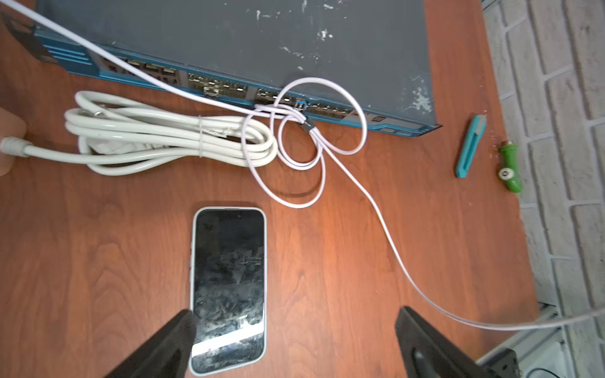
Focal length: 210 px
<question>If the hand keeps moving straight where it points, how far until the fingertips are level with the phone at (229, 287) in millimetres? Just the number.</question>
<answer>91</answer>
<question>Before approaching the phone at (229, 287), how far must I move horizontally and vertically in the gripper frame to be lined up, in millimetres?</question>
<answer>70 left / 88 down</answer>
